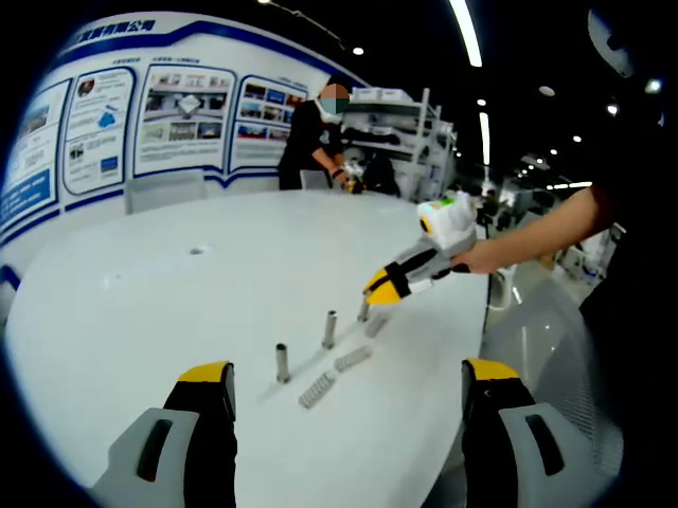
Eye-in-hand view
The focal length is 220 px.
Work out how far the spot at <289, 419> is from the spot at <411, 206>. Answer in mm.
1548
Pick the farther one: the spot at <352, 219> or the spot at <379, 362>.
spot at <352, 219>
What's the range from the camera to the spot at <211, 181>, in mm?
1857
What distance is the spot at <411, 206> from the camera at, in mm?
1532
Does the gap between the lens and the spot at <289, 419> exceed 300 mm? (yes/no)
No.
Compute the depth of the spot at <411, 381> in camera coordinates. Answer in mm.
252
